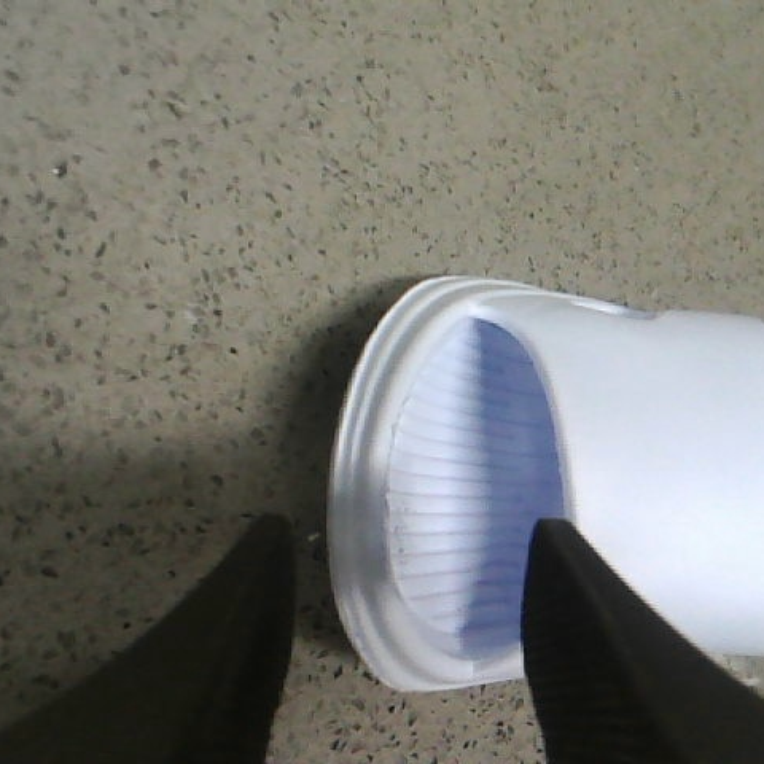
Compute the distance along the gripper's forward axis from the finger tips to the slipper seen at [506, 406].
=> Approximately 6.8 cm
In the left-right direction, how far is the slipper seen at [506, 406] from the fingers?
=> Right: 2.2 cm
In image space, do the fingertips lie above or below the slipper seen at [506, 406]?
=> Below
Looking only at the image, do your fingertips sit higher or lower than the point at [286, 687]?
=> Higher
